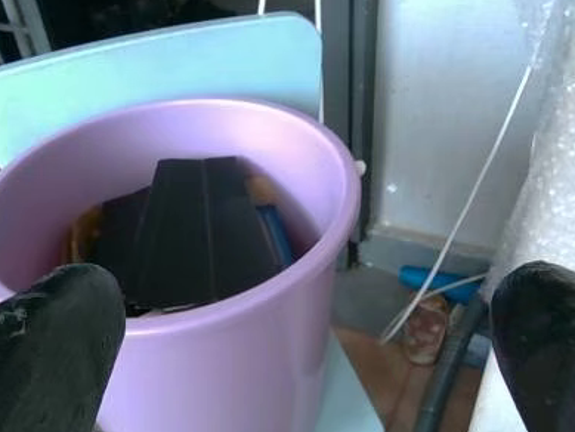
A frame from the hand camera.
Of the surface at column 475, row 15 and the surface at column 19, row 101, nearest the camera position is the surface at column 19, row 101.
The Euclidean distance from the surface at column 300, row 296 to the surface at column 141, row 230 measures 7.4 in.
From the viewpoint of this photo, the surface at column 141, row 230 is 21.7 in away.
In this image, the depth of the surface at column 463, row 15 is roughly 37.9 in.
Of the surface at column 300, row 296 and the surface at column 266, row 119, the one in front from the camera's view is the surface at column 300, row 296.
